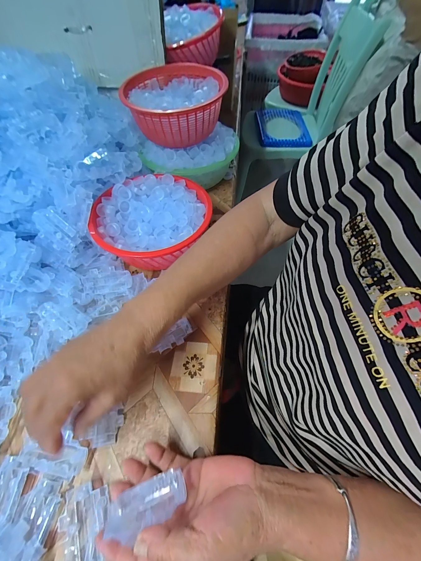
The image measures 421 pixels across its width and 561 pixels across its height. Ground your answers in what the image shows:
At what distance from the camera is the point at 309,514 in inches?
7.43

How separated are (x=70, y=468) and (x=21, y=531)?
5.3 cm

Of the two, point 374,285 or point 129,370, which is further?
point 129,370

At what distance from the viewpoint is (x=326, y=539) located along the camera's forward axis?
0.18m

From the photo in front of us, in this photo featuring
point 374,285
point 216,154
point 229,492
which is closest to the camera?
point 374,285

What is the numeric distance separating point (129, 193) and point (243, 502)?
0.41 m

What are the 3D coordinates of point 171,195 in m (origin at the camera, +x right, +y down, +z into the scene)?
(-0.061, -0.134, 0.381)

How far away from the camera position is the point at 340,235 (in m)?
0.21

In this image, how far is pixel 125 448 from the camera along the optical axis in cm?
26.5

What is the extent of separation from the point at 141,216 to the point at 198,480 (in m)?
0.34

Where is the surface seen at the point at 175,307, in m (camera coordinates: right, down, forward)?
(-0.034, 0.026, 0.233)

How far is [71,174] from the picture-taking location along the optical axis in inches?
13.44

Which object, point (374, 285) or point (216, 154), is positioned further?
point (216, 154)

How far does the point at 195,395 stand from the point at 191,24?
725 mm

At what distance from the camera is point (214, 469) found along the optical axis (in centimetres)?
22.2

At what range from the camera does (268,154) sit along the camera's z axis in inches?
46.66

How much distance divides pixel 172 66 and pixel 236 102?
0.40 meters

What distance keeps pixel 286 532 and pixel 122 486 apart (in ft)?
0.49

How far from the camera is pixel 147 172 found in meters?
0.45

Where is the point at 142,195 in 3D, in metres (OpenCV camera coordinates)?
(-0.112, -0.140, 0.393)

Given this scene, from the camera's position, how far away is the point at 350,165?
0.21 meters

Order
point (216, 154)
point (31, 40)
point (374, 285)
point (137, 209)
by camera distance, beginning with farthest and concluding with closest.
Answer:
point (31, 40)
point (216, 154)
point (137, 209)
point (374, 285)

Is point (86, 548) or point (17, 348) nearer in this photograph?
point (86, 548)
